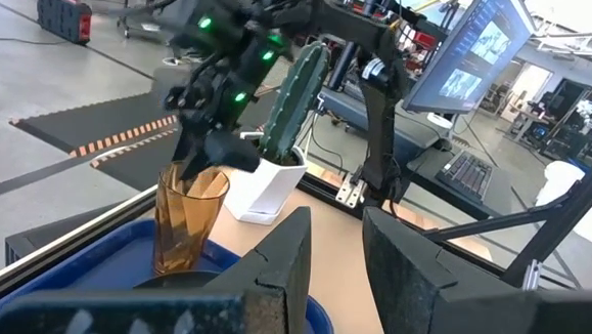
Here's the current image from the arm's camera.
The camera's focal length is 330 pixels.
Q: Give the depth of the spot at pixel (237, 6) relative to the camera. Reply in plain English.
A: Roughly 0.35 m from the viewpoint.
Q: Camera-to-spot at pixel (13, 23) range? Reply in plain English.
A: It's 3.36 m away.
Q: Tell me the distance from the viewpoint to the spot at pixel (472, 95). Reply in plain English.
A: Maybe 1.36 m.
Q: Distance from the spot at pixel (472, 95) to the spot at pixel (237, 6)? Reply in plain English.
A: About 1.30 m.
